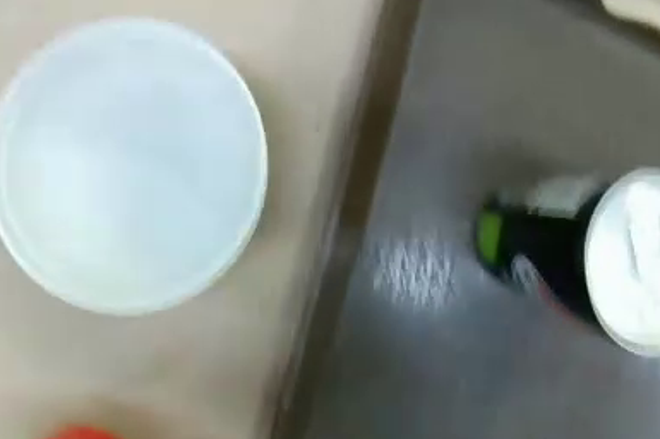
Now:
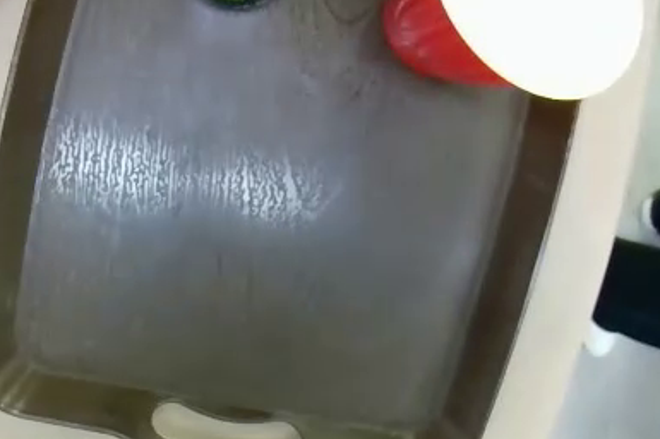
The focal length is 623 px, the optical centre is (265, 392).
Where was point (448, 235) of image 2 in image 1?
out of view
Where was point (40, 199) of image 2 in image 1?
out of view
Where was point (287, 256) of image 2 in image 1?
out of view
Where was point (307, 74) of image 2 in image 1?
[578, 359]
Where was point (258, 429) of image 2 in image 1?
out of view
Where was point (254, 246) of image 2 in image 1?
out of view
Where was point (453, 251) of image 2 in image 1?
out of view
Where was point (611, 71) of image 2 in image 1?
out of view
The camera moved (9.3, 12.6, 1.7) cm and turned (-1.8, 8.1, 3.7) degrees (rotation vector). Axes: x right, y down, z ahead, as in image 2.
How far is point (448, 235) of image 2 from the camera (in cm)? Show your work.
Match in image 1: out of view, so can't triangulate
Depth ≈ 32.8 cm
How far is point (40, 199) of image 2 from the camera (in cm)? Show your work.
Match in image 1: out of view, so can't triangulate
Depth ≈ 29.5 cm
